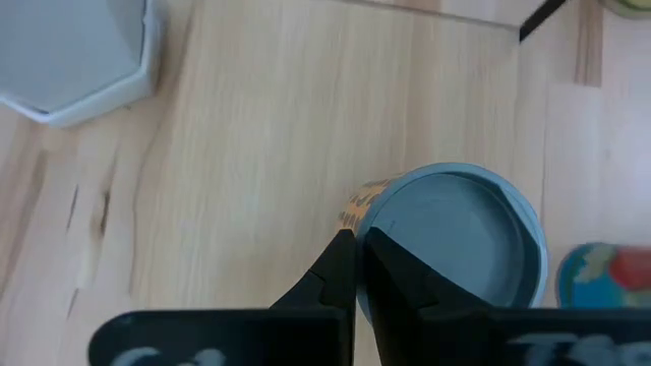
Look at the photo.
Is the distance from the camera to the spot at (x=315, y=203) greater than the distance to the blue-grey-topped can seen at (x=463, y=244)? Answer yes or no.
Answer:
yes
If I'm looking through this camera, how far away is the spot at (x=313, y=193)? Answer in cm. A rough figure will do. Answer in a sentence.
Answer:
The range from the camera to the spot at (x=313, y=193) is 18 centimeters.
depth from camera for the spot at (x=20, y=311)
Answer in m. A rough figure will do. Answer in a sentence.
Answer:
In this image, the depth of the spot at (x=20, y=311) is roughly 0.21 meters.
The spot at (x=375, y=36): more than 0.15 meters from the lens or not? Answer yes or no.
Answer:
yes
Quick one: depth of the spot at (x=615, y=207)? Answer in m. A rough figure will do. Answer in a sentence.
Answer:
Along the camera's viewing axis, the spot at (x=615, y=207) is 0.24 meters out.
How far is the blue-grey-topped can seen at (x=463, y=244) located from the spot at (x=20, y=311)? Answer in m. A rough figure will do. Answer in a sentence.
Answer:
The distance of the blue-grey-topped can seen at (x=463, y=244) from the spot at (x=20, y=311) is about 0.26 meters.
